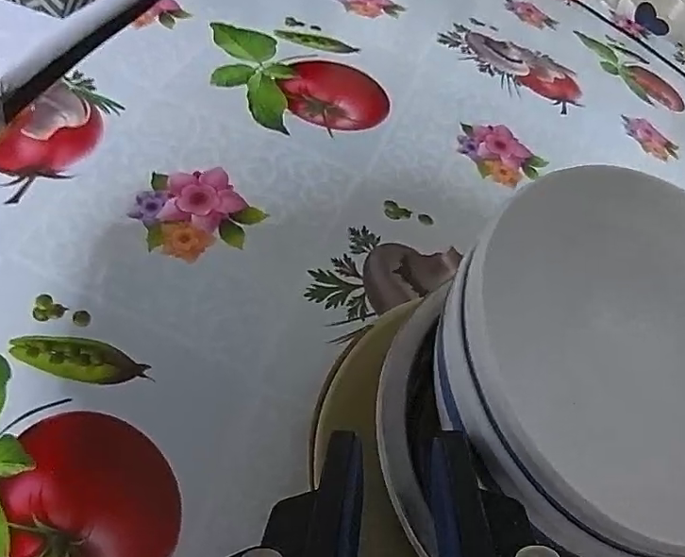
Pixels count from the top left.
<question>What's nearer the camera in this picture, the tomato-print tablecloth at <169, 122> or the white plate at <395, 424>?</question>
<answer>That's the white plate.</answer>
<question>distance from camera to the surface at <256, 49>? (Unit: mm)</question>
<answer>Around 335 mm.</answer>
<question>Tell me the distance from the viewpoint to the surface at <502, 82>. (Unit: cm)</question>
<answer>Around 38.3 cm.</answer>
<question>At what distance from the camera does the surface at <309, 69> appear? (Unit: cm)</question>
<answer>The surface at <309, 69> sits about 33.5 cm away.</answer>
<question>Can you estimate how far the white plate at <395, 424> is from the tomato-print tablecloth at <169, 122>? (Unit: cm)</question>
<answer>Roughly 20.5 cm.</answer>
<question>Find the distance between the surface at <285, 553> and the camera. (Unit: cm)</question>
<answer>About 8.1 cm from the camera.</answer>
